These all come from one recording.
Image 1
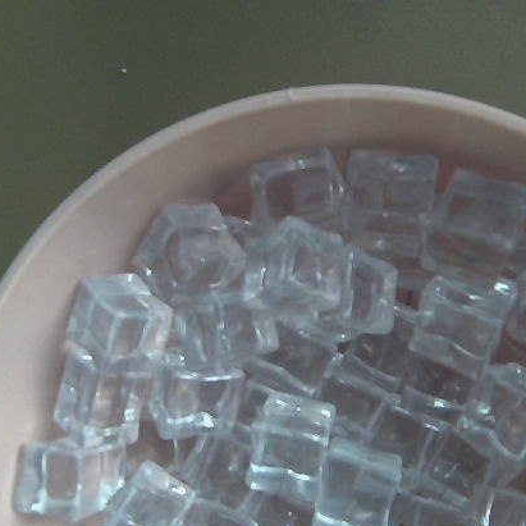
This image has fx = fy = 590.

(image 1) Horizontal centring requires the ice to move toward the right.
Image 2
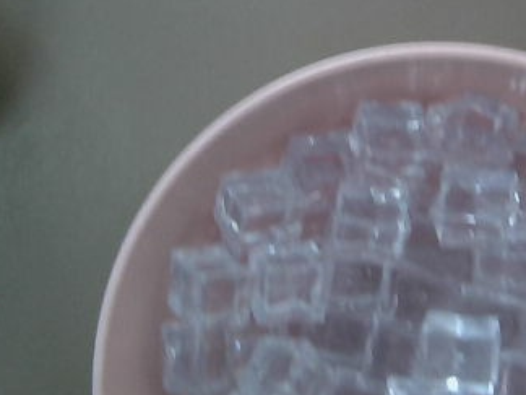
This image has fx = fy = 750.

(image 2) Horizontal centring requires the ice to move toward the left.
